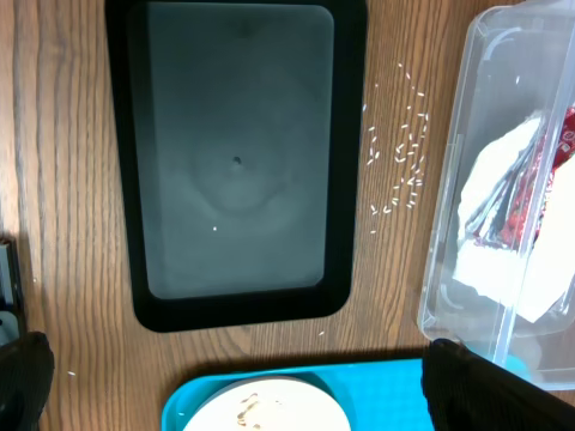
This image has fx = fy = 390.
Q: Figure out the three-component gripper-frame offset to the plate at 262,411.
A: Head 2.3 cm to the right, 28.0 cm down and 19.6 cm forward.
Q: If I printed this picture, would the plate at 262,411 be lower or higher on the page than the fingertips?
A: The plate at 262,411 is lower in the picture.
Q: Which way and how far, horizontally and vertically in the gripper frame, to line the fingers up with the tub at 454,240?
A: To center the tub at 454,240 on the tool axis, the gripper moves 20.7 cm to the right and 11.4 cm down.
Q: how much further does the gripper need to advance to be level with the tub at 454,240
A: Approximately 25.7 cm.
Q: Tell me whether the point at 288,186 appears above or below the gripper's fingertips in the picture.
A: The point at 288,186 appears above the gripper's fingertips in the picture.
